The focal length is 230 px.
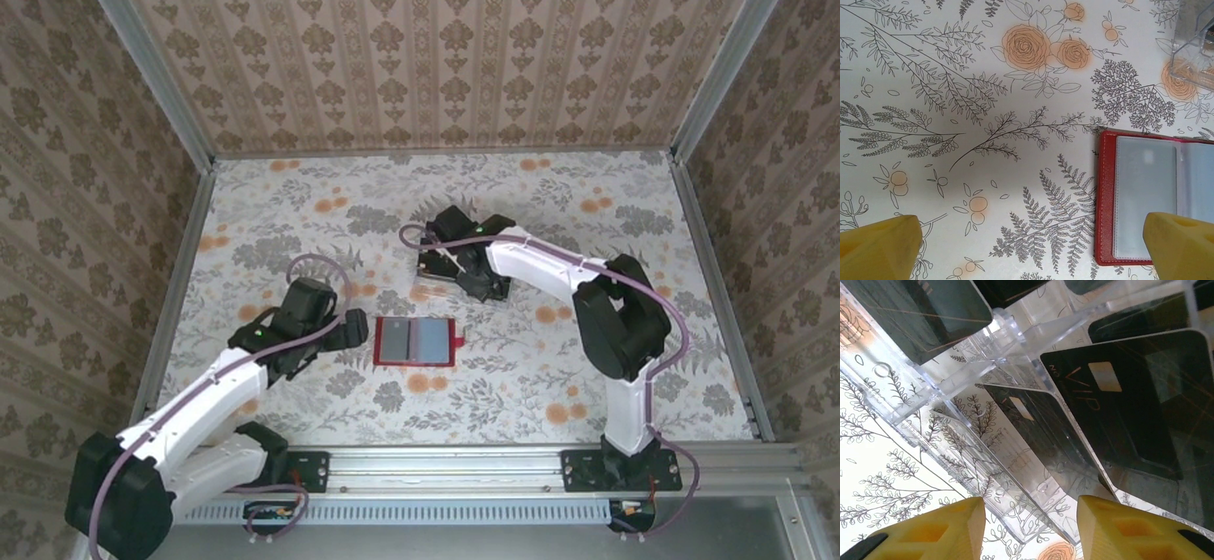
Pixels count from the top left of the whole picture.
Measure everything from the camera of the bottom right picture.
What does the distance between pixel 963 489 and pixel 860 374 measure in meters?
0.084

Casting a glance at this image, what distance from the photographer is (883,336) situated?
0.340 ft

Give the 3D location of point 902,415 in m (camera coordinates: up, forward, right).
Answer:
(0.002, 0.117, -0.065)

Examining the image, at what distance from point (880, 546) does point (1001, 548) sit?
0.128m

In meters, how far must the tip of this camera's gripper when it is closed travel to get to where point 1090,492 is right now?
0.027

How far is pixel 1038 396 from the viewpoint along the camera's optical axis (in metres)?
0.067

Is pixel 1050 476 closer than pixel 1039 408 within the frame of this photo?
No

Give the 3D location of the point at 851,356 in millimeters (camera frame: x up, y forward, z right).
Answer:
(29, 102, -80)

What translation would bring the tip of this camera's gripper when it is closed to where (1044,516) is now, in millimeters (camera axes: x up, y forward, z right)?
(-39, 82, 11)

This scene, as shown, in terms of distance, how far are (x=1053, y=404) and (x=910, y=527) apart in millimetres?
55

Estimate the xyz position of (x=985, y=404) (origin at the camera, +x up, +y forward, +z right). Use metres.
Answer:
(0.008, 0.132, -0.025)

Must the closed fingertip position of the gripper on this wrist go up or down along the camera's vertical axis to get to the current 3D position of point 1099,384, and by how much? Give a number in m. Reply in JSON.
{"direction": "up", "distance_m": 0.047}

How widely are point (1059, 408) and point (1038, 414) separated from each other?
0.051 ft

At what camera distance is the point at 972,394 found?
0.127 m

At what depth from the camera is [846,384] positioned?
0.341 feet

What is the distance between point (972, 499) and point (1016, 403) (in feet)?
0.130

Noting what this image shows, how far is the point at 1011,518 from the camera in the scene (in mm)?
164

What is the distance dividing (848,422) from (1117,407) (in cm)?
12.1

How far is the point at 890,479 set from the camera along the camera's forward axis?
0.406 ft

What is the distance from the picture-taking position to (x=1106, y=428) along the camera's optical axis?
0.287 ft

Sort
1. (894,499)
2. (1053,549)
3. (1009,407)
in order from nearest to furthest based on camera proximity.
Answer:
(1009,407) → (894,499) → (1053,549)

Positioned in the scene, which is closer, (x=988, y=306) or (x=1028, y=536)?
(x=988, y=306)

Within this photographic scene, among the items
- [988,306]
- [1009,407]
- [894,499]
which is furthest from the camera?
[894,499]

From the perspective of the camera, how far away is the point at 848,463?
0.114 meters

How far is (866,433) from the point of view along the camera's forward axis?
0.113 meters

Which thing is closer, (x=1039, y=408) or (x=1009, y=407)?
(x=1039, y=408)

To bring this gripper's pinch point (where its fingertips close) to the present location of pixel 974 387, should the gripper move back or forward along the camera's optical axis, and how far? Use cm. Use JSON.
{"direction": "forward", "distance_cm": 3.3}
